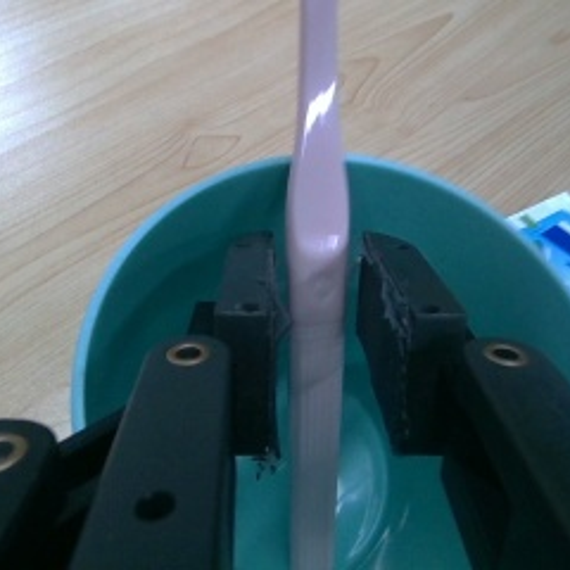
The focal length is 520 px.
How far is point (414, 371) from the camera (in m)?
0.078
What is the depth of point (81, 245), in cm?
19.8
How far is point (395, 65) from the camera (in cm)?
27.8
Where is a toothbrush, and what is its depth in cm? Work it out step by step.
Location: (317, 179)
Edge pixels: (290, 285), (345, 285)
Size in the image = 345 - 290 = 55 px
Physical size ~ 1.0 cm
Depth = focal length * physical size / size in the image = 520 * 1.0 / 55 = 9.5 cm
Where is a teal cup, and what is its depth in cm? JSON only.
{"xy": [397, 533], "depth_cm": 14.8}
